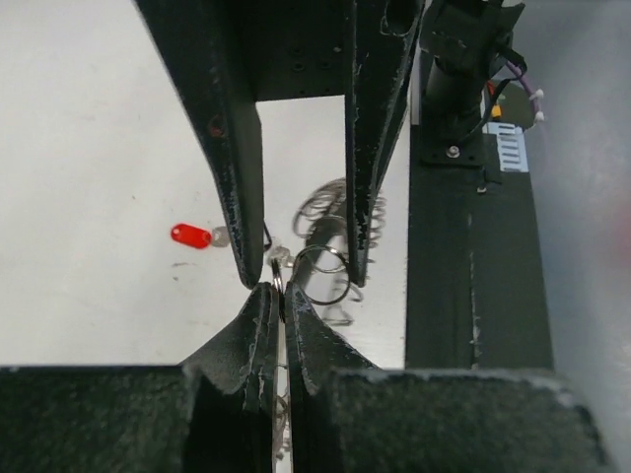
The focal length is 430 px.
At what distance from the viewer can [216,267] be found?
42.0 centimetres

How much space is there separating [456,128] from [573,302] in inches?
8.33

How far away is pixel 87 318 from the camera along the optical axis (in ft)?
1.285

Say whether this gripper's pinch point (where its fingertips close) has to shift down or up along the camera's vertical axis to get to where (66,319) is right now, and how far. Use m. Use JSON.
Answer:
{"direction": "down", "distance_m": 0.059}

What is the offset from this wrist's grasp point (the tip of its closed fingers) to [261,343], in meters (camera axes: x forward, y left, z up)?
(-0.059, 0.000, -0.002)

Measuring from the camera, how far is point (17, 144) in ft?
1.643

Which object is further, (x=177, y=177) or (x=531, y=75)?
(x=531, y=75)

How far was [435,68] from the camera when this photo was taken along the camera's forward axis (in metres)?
0.464

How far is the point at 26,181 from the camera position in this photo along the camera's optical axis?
47.4 cm

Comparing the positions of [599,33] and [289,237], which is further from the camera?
[599,33]

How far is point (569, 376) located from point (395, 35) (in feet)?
1.212

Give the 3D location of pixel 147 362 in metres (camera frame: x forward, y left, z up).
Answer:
(0.373, 0.151, -0.113)

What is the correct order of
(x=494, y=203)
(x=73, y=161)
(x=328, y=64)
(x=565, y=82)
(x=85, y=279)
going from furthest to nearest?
(x=565, y=82)
(x=73, y=161)
(x=494, y=203)
(x=85, y=279)
(x=328, y=64)

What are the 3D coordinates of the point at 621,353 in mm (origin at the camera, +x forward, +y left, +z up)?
(379, -262, -100)

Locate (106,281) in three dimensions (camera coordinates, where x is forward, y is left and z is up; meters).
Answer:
(0.413, 0.208, -0.045)

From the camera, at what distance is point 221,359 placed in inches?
3.15

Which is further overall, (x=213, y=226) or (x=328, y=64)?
(x=213, y=226)

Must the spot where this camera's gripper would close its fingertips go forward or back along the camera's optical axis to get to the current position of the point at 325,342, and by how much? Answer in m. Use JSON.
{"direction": "back", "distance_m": 0.057}

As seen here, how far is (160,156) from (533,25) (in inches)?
19.97

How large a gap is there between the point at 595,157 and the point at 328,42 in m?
0.454

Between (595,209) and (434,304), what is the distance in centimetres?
20.0

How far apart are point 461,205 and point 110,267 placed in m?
0.363

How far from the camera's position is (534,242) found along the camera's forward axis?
0.429 meters

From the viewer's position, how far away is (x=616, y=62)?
1.768 feet

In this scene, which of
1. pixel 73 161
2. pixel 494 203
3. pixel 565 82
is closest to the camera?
pixel 494 203

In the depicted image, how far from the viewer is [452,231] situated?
43.5cm

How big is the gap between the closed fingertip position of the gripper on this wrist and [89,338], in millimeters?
316
